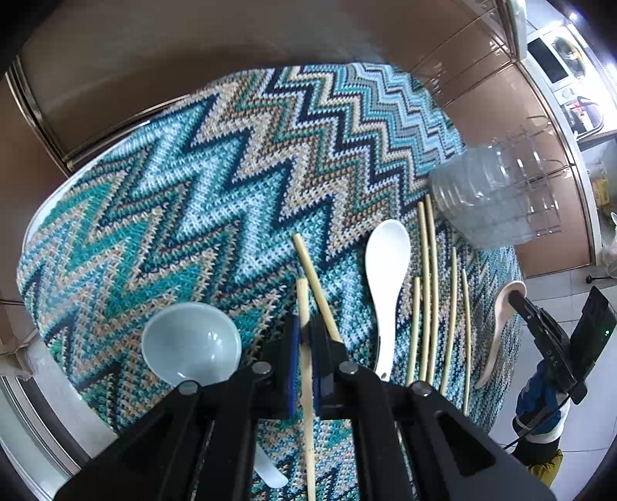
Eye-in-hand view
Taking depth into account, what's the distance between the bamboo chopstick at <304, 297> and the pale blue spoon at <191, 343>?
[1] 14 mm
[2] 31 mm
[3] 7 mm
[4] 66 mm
[4] 66 mm
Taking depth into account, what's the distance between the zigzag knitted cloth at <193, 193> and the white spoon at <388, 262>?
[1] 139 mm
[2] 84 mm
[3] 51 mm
[1] 139 mm
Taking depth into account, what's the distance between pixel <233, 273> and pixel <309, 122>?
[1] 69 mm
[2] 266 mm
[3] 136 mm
[3] 136 mm
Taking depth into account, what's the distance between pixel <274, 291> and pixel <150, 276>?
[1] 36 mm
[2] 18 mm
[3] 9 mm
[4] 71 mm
[4] 71 mm
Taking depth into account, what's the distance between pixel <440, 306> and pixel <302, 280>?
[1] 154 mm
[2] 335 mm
[1] 154 mm
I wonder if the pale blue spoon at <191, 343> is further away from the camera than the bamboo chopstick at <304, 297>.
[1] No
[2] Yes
[1] No
